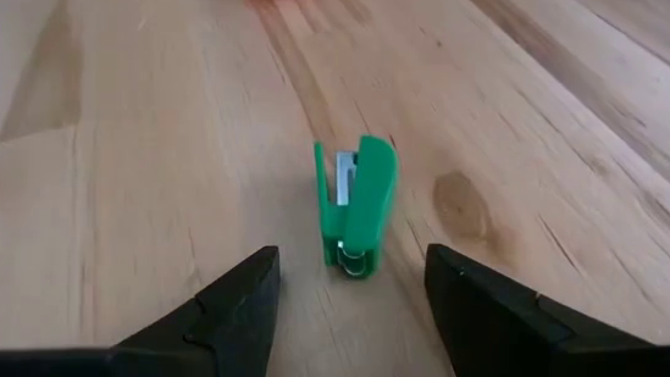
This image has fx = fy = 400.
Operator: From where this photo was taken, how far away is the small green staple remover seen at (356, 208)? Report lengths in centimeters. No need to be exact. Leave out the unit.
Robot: 10
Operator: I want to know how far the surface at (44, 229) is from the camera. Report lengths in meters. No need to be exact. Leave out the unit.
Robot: 0.12
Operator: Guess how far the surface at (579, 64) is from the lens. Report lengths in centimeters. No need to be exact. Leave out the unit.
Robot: 15
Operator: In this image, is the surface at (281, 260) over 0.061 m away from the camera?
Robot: Yes.
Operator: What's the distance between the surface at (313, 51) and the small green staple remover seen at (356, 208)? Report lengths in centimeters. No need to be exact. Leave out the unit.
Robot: 8
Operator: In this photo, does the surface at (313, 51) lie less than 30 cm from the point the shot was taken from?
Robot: Yes.
